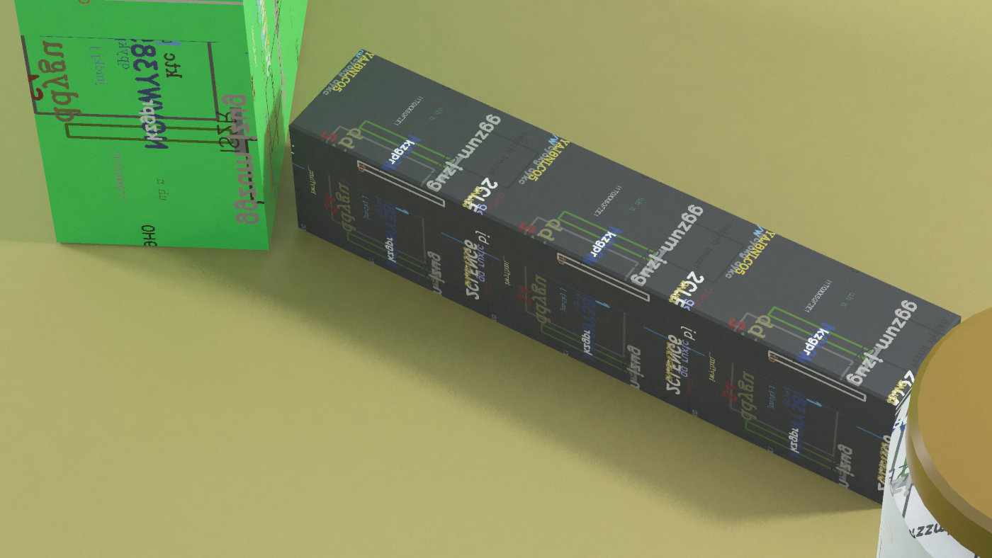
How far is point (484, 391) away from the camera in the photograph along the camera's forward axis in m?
0.931

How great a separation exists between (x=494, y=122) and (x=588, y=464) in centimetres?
10.3

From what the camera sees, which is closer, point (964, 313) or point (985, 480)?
point (985, 480)

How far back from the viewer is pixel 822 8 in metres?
1.032

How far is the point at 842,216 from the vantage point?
973mm

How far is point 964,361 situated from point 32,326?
0.962 ft

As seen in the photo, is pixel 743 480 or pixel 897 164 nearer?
pixel 743 480

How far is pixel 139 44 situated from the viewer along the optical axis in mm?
907

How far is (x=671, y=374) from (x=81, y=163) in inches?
7.08

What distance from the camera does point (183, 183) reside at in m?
0.948

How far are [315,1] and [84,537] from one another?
0.715 feet

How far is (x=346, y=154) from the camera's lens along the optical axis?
0.934m

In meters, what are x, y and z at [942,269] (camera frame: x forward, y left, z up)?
(0.958, -0.130, 0.003)

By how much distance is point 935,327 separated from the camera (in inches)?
34.83

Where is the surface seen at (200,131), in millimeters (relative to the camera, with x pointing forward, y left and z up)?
(931, 83, 42)

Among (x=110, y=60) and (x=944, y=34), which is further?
(x=944, y=34)

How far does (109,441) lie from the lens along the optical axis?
0.922m

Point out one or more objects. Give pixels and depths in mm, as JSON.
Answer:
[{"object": "box", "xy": [613, 268], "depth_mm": 901}]
